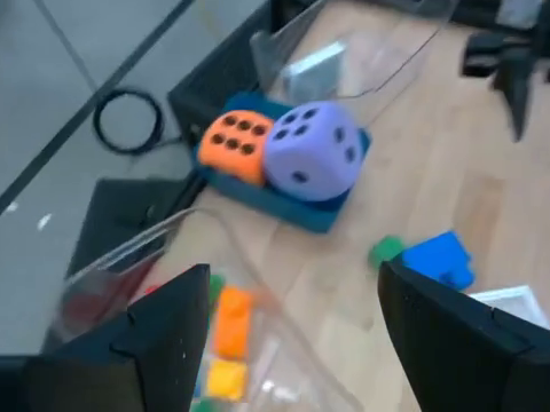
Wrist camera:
how far up or down should you move the gripper, in its own frame, to line up on the yellow brick? 21.2 centimeters down.
What's the fingertip-to-target distance if the target is the purple die? 25.8 centimeters.
how far till the fingertips are even with the yellow brick 18.4 centimeters.
What's the lateral misalignment of the yellow brick relative to the jaws? 4.0 centimeters left.
